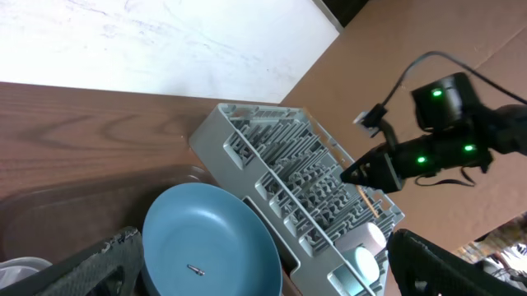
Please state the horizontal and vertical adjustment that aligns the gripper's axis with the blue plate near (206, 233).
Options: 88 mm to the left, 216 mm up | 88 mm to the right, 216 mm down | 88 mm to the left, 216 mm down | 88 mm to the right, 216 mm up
88 mm to the left, 216 mm down
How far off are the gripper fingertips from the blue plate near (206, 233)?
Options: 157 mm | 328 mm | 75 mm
328 mm
